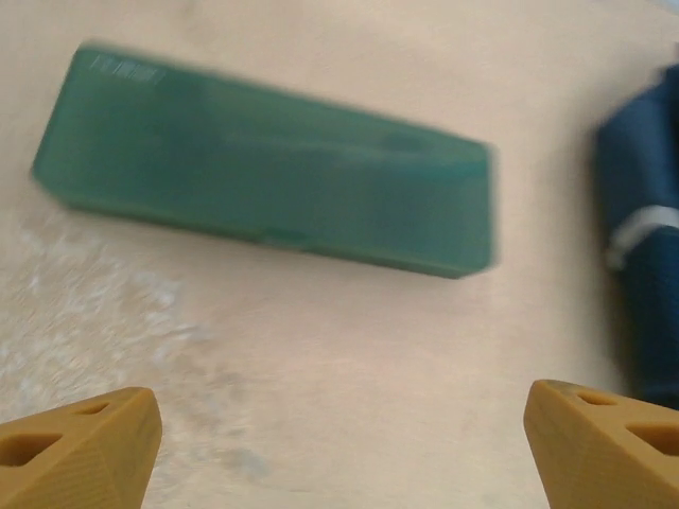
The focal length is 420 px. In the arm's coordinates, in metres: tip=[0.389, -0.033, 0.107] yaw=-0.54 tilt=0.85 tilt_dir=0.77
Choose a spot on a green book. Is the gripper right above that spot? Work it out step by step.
Green book: at (265, 181)
Where the gripper would land: (285, 408)
Gap right in the picture ≈ -0.016 m
Gap up in the picture ≈ 0.089 m
Picture right, in the arm's axes = (cos(yaw), sin(yaw)) = (cos(-0.54), sin(-0.54)) = (0.858, -0.514)
Picture up, in the arm's axes = (-sin(yaw), cos(yaw)) = (0.514, 0.858)
Move = gap right · picture right + gap up · picture up = -0.016 · (0.858, -0.514) + 0.089 · (0.514, 0.858) = (0.032, 0.085) m
Goal = tip + move = (0.389, -0.033) + (0.032, 0.085) = (0.421, 0.052) m
Distance to move = √(0.032² + 0.085²) = 0.091 m
Lined up (within 0.02 m)? 0.091 ≥ 0.02, so no
